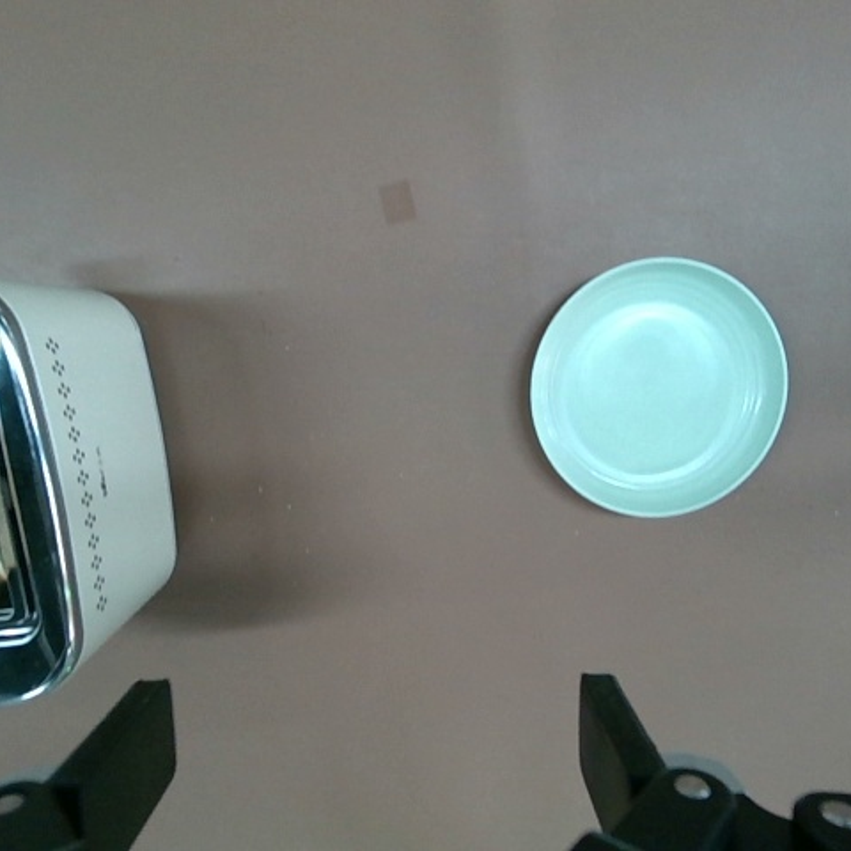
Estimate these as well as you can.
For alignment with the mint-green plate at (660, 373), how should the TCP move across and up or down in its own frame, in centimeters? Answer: right 19.6 / up 7.6
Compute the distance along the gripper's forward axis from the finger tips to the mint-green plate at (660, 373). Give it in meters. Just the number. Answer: 0.386
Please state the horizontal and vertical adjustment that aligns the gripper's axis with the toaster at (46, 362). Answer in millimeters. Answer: left 204 / up 82
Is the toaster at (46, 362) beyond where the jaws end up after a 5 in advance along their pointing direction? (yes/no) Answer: yes
